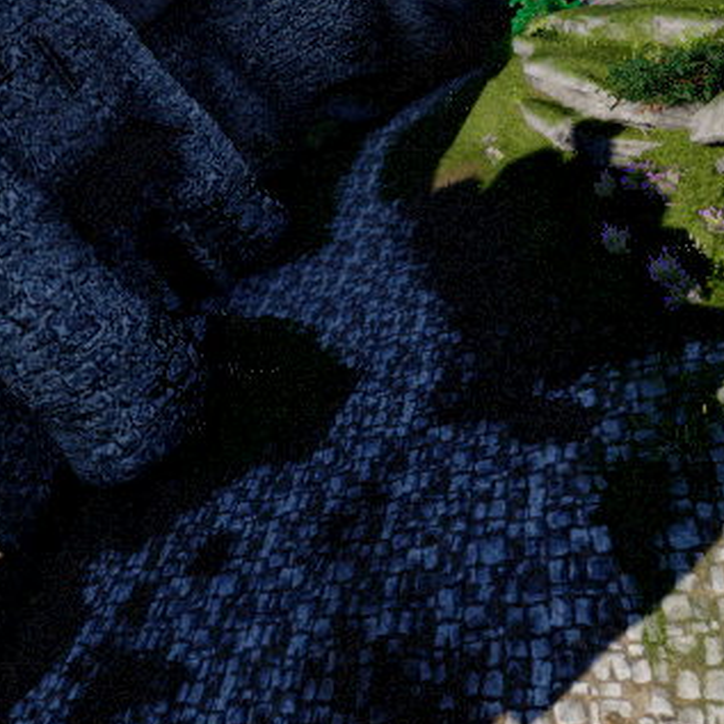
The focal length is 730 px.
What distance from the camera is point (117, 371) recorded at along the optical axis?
18099mm

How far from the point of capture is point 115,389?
18150 mm

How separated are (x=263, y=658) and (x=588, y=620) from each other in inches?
220

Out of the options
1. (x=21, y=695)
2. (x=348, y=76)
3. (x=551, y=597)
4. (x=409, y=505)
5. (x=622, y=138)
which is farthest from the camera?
(x=348, y=76)

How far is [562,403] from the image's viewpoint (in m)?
14.2

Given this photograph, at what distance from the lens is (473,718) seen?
11142 mm

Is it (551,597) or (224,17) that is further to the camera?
(224,17)

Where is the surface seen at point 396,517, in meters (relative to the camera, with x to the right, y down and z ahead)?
(0.52, 2.68, 14.32)

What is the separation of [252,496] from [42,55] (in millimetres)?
13119

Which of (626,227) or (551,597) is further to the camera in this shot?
(626,227)

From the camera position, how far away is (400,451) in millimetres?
15533

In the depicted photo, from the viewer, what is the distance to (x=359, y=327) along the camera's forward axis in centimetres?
1909

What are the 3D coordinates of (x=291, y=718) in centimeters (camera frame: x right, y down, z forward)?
(-122, 540, 1265)

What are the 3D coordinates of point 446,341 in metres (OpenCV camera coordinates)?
(1.83, -0.61, 17.19)

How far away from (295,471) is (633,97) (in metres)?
11.3

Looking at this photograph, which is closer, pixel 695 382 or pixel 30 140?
pixel 695 382

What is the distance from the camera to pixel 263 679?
13417 mm

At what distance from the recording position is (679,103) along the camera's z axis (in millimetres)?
16313

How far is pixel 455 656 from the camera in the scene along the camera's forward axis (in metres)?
11.9

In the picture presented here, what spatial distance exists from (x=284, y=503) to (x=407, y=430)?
9.94 feet

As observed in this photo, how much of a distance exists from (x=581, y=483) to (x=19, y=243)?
42.1ft

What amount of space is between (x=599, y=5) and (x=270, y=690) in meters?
19.0

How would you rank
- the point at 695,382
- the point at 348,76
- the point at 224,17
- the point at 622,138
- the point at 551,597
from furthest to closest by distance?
the point at 348,76
the point at 224,17
the point at 622,138
the point at 695,382
the point at 551,597
